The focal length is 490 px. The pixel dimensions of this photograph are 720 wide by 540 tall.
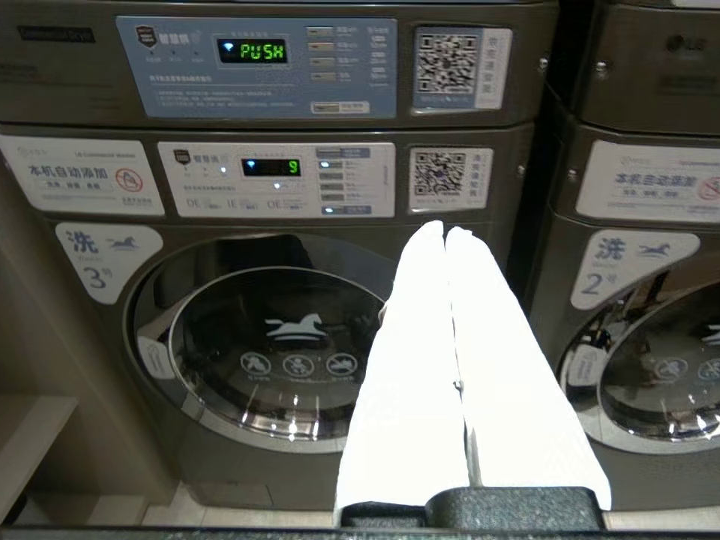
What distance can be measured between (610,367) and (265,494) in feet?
2.619

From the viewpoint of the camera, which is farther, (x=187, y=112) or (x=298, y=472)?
(x=298, y=472)

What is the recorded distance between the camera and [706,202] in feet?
1.956

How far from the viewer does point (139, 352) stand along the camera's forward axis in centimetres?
86.0

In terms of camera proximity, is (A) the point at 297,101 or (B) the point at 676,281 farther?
(B) the point at 676,281

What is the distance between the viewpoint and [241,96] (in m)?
0.551

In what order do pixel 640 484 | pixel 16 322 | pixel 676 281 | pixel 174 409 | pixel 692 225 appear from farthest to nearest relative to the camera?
pixel 640 484
pixel 174 409
pixel 16 322
pixel 676 281
pixel 692 225

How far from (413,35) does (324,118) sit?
13.0 cm

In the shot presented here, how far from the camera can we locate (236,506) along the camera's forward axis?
1.198 metres

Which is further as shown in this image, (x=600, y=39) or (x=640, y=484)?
(x=640, y=484)

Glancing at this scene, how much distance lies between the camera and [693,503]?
3.685 feet

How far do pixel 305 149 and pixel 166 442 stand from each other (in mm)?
761

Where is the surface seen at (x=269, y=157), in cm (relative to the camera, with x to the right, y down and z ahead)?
(-10.4, -13.3, 59.6)

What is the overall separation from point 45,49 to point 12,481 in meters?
0.706

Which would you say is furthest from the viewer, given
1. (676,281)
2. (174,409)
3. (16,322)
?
(174,409)

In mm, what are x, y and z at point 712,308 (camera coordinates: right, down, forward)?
(556, 61, 733)

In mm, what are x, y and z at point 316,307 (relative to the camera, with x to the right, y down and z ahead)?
(-66, 59, 785)

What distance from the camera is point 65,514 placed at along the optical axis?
118.1 centimetres

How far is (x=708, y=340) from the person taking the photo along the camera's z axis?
0.777 metres

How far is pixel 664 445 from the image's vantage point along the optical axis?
93.8 cm

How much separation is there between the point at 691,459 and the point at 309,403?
80.6 cm

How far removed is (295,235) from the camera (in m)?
0.678

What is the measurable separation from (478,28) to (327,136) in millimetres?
198
